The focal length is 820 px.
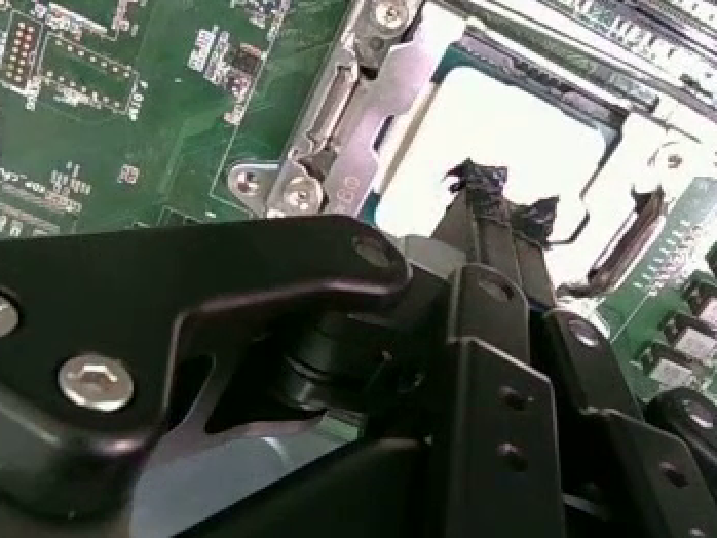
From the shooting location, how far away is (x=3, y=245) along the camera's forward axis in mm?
83

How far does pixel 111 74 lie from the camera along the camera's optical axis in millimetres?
183

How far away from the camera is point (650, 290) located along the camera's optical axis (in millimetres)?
198

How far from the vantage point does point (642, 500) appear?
8.4 cm

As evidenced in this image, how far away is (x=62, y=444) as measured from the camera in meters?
0.07

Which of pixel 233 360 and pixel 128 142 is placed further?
pixel 128 142

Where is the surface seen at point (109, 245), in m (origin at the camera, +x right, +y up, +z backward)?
(-0.027, 0.003, -0.090)

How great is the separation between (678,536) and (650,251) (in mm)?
124

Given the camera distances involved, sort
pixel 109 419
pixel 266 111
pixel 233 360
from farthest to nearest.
pixel 266 111
pixel 233 360
pixel 109 419

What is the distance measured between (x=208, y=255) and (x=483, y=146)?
93 millimetres

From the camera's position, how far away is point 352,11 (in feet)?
0.55

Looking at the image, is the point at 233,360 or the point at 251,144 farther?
the point at 251,144

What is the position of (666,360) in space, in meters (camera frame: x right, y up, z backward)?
(0.078, -0.023, -0.201)

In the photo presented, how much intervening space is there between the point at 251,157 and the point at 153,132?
0.02m

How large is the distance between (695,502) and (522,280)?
0.180 ft

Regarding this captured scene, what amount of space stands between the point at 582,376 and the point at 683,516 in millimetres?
30

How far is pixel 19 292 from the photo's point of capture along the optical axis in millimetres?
78

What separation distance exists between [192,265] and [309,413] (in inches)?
1.13

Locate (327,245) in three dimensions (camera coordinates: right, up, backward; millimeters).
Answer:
(-4, 3, -110)

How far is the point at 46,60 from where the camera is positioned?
183 mm

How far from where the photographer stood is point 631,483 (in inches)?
3.40

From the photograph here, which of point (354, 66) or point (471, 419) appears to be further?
point (354, 66)

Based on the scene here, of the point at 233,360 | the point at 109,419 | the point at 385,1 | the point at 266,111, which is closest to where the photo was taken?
the point at 109,419
